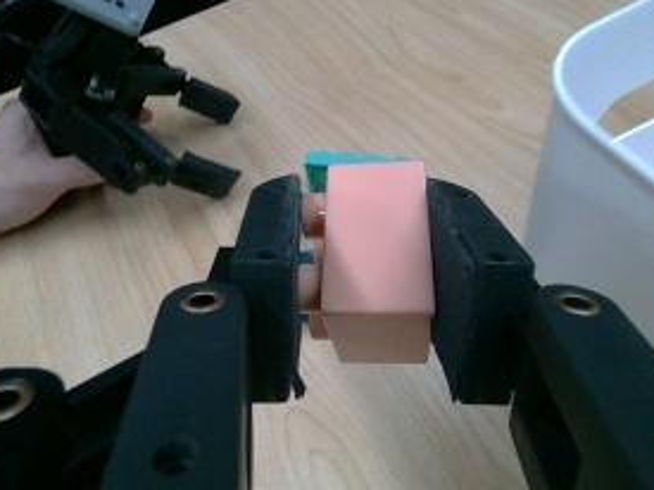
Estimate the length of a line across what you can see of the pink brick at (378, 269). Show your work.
Actual span ≈ 4.2 cm
Edge pixels: (378, 165), (378, 362)
Span in the image = 362 - 165 = 197 px
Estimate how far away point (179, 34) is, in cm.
49.6
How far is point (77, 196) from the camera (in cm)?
36.8
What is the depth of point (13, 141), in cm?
31.8
